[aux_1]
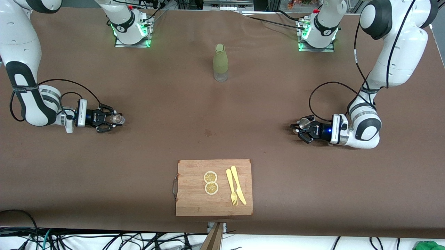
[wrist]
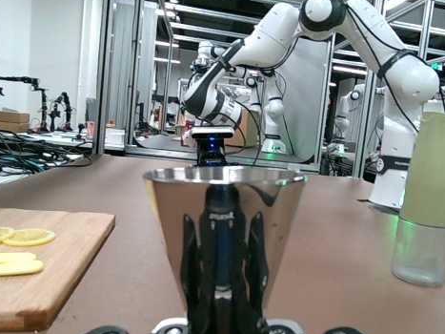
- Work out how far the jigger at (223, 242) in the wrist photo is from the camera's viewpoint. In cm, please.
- 10.1 cm.
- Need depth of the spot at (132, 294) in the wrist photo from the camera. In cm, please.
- 39.9 cm.
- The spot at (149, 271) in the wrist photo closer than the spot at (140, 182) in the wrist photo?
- Yes.
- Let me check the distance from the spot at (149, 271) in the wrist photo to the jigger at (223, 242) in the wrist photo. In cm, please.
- 38.4 cm.
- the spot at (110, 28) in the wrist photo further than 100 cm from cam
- Yes.
